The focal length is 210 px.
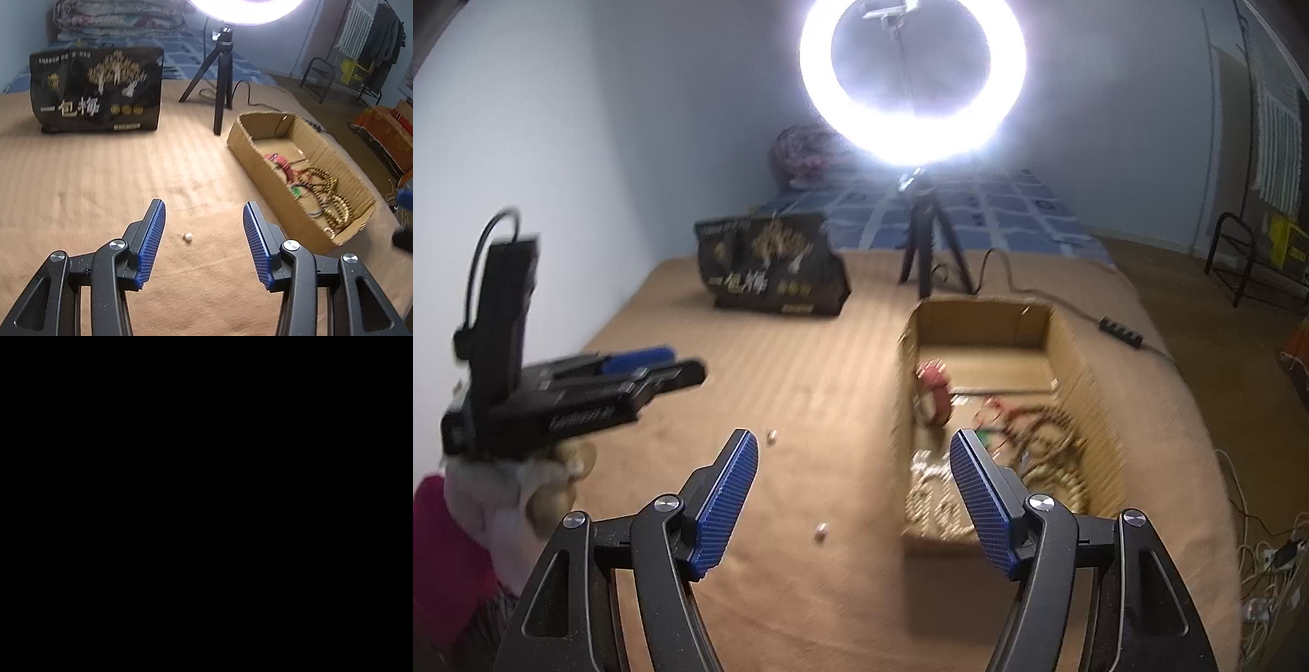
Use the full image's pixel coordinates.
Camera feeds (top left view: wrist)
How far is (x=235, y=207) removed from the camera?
0.29m

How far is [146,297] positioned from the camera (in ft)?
0.59

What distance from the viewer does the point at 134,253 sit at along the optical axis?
7.4cm

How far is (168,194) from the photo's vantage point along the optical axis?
27.7cm

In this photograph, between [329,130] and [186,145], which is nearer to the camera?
[186,145]

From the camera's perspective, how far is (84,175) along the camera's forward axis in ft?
0.86

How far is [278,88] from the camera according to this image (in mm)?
680

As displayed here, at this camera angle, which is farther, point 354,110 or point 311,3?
point 354,110

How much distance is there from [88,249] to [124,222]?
5.6cm

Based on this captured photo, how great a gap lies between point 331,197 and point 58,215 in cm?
42.4

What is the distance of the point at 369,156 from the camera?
1235 mm

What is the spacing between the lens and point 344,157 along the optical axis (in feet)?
1.52

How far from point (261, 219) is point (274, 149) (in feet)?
1.05

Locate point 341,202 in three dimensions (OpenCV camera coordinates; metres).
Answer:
(0.249, 0.067, 0.320)

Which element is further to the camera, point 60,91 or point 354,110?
point 354,110

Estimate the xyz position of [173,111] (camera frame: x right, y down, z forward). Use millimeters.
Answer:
(-71, -121, 425)

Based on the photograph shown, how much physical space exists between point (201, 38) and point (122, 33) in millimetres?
492
